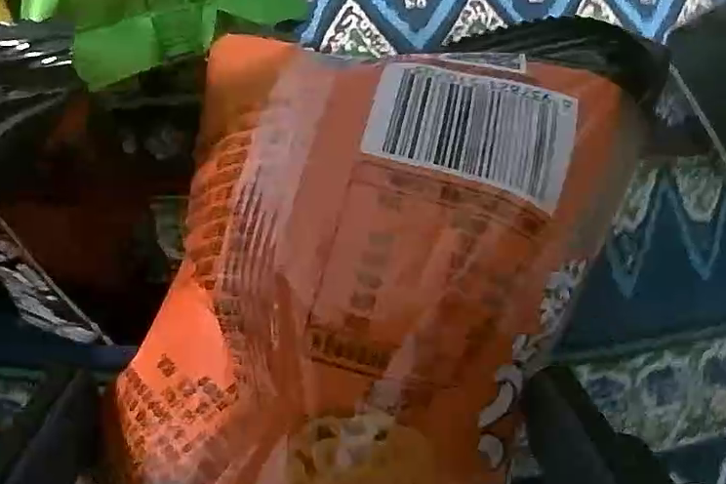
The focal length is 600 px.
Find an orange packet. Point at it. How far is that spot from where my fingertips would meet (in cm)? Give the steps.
Where the fingertips would meet: at (320, 381), depth ≈ 12.9 cm
Orange packet: at (397, 229), depth ≈ 8.7 cm
Ahead = object depth - fingertip depth = 8.7 - 12.9 = -4.2 cm
Right of the fingertips ≈ 1.1 cm
Down from the fingertips ≈ -3.4 cm
Straight-line distance = √(ahead² + right² + down²) = √((-4.2)² + 1.1² + (-3.4)²) = 5.5 cm
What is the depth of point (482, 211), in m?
0.088
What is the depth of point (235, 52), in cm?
10.4
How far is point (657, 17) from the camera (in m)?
0.150
